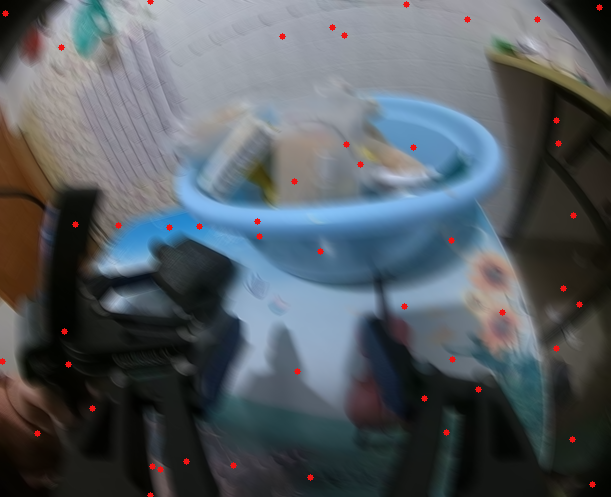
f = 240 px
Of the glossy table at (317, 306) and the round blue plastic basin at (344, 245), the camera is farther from the glossy table.
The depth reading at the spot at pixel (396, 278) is 17 centimetres.
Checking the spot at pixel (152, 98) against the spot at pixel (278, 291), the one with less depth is the spot at pixel (278, 291).
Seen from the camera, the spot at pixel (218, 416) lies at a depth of 12 centimetres.
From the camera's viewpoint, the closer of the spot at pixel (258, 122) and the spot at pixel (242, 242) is the spot at pixel (258, 122).
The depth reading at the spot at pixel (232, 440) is 11 centimetres.
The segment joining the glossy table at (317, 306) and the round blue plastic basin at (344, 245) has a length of 7 centimetres.
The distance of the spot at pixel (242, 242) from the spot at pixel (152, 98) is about 75 centimetres.
